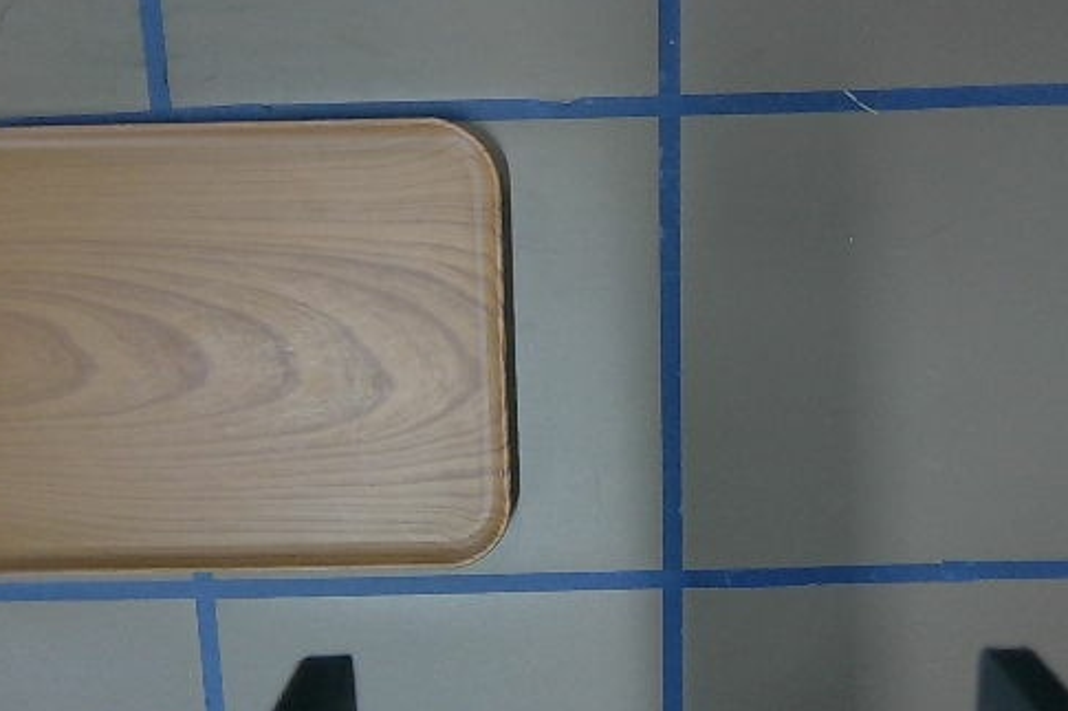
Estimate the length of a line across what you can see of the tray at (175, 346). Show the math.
True span ≈ 22.4 cm
Edge pixels: (186, 127), (195, 567)
Span in the image = √((195 − 186)² + (567 − 127)²) = 440 px
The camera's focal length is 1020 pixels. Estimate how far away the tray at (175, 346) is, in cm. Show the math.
Distance from the camera = focal length × true span ÷ span in the image = 1020 × 22.4 ÷ 440 = 51.9 cm
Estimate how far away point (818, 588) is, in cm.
52.7
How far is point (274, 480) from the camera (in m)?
0.517
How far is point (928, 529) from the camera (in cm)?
52.1
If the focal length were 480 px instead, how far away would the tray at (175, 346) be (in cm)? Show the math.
Distance from the camera = focal length × true span ÷ span in the image = 480 × 22.4 ÷ 440 = 24.4 cm
